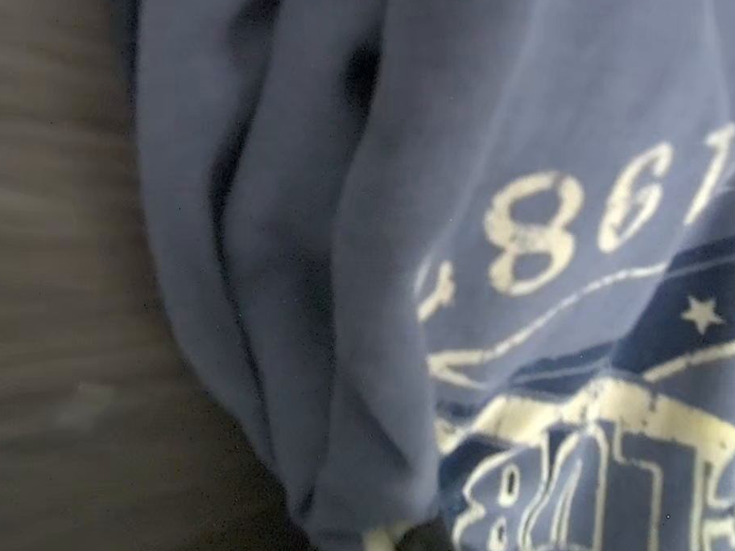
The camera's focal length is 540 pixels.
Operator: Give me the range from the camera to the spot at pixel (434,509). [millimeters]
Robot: 83mm
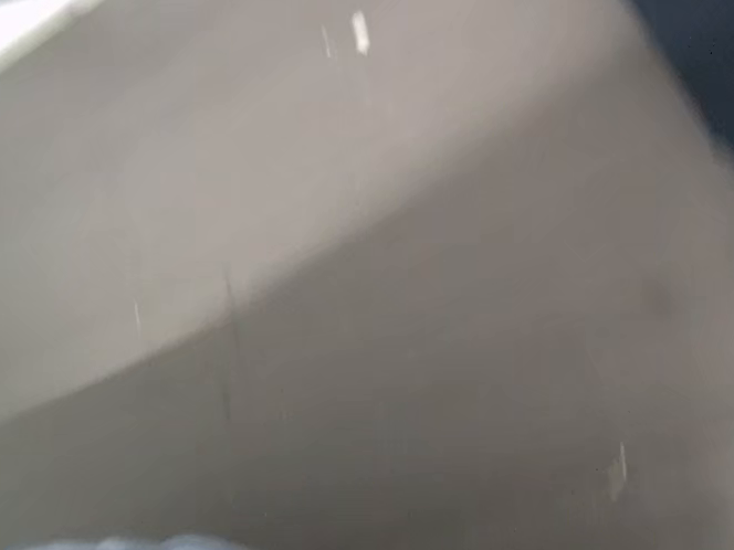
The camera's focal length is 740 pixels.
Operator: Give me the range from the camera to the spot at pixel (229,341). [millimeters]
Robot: 389mm
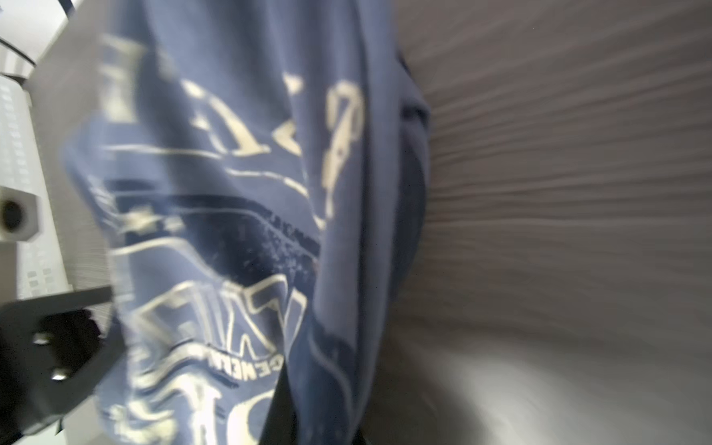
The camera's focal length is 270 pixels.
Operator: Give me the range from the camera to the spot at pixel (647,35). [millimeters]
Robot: 71mm
